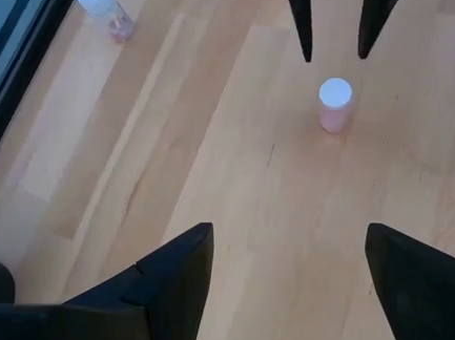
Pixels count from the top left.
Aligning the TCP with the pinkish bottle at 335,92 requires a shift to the right.
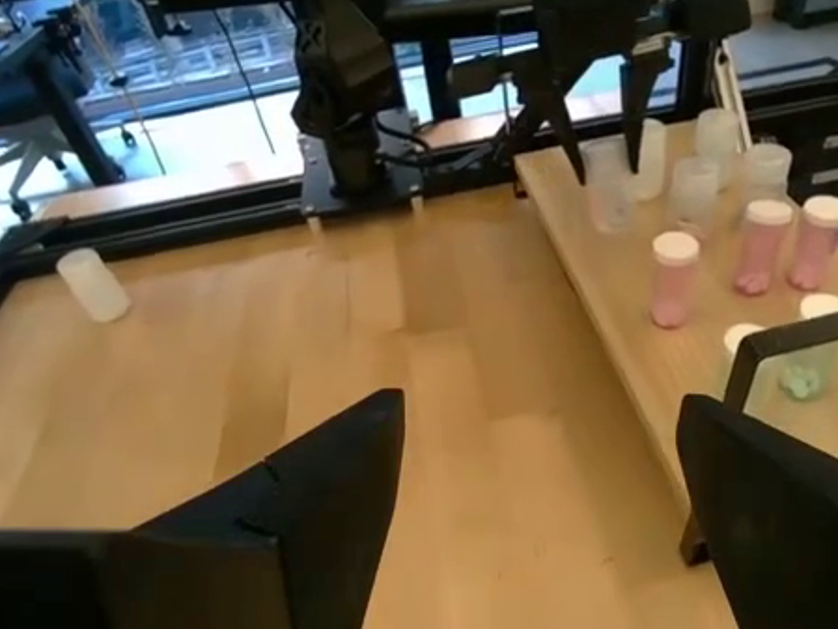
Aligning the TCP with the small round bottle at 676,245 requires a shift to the right.
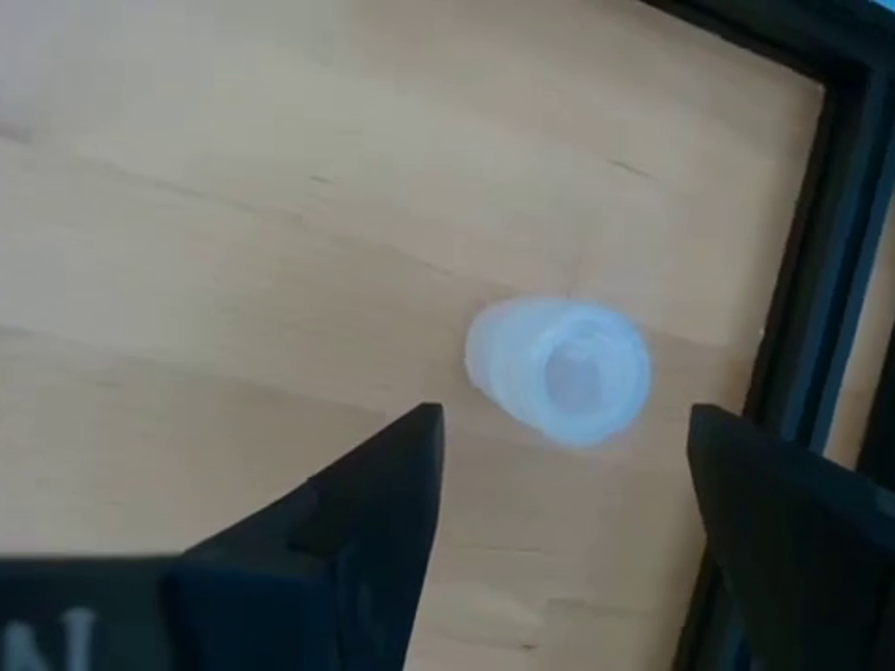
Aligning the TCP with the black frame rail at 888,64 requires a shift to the right.
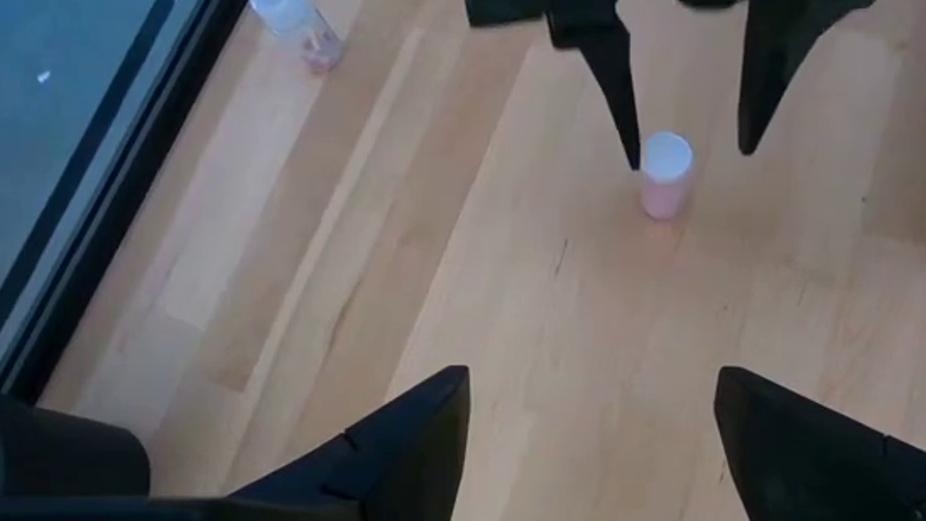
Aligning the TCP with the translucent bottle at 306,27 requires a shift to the left.
